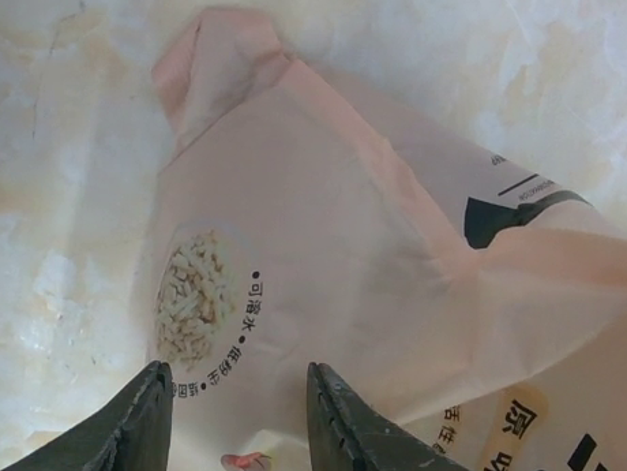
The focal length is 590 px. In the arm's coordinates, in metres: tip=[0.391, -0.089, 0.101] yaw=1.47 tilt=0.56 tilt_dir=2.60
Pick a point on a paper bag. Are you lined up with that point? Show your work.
Paper bag: at (532, 347)
Spot straight below the gripper: (180, 275)
Offset right in the picture ≈ 0.074 m
Offset up in the picture ≈ 0.007 m, ignoring height (the point only appears below the landing spot because of the viewpoint)
Picture right, in the arm's axes = (cos(yaw), sin(yaw)) = (cos(1.47), sin(1.47)) = (0.101, 0.995)
Picture up, in the arm's axes = (-sin(yaw), cos(yaw)) = (-0.995, 0.101)
Move = offset right × picture right + offset up × picture up = 0.074 × (0.101, 0.995) + 0.007 × (-0.995, 0.101) = (0.001, 0.074) m
New position = tip + move = (0.391, -0.089) + (0.001, 0.074) = (0.392, -0.015) m
Distance to move = √(0.001² + 0.074²) = 0.074 m
Lined up (within 0.02 m)? 0.074 ≥ 0.02, so no
